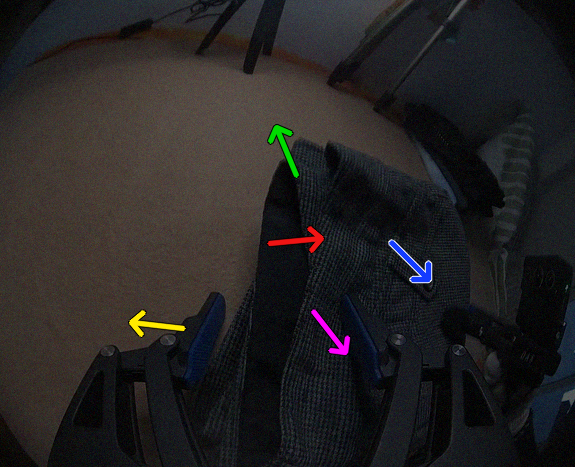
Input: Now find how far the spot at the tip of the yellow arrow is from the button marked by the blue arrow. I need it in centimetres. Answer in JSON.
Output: {"answer_cm": 21}
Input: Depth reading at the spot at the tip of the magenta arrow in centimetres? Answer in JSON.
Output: {"answer_cm": 10}
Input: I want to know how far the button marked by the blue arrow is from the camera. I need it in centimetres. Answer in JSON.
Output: {"answer_cm": 15}
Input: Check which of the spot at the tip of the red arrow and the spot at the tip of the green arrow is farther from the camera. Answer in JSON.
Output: {"answer": "spot at the tip of the green arrow"}
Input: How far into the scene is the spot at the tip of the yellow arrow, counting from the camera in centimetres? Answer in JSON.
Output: {"answer_cm": 9}
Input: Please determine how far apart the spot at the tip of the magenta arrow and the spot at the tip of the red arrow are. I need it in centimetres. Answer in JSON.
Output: {"answer_cm": 6}
